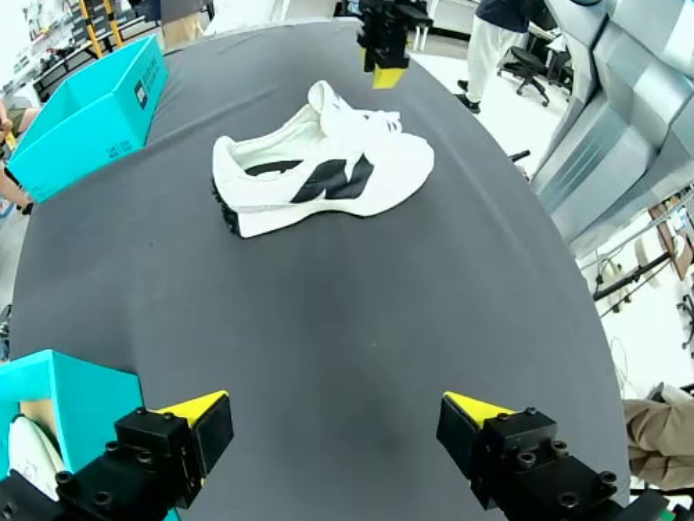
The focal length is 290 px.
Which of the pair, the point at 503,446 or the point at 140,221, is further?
the point at 140,221

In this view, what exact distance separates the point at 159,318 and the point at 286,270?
163 mm

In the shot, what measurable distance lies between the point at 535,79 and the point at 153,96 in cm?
357.9

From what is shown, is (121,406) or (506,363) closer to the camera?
(121,406)

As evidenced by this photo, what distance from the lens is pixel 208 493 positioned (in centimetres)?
20.5

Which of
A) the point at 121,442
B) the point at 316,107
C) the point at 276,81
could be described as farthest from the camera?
the point at 276,81

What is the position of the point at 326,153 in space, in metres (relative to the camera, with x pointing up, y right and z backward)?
(0.114, -0.021, -0.295)

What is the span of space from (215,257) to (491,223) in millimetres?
381

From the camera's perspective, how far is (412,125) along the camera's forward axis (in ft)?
1.588

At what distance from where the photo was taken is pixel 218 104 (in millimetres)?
479

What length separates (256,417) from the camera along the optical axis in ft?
0.830

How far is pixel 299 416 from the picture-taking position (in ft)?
0.849

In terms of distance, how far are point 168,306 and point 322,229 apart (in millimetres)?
210

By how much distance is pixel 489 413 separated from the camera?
3.27 inches

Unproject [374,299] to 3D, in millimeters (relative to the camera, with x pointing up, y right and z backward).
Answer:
(-44, 31, -324)

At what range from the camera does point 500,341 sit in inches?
12.37

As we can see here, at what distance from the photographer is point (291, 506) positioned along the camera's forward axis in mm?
212

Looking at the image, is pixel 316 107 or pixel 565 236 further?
pixel 565 236

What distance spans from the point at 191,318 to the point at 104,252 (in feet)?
0.636

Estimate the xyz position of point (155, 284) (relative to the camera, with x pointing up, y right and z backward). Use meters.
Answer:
(-0.025, -0.235, -0.305)

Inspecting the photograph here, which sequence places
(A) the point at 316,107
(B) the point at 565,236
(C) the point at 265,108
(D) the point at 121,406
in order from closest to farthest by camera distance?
(D) the point at 121,406 < (A) the point at 316,107 < (C) the point at 265,108 < (B) the point at 565,236

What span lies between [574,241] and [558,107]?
123.05 inches

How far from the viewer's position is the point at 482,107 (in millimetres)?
1966
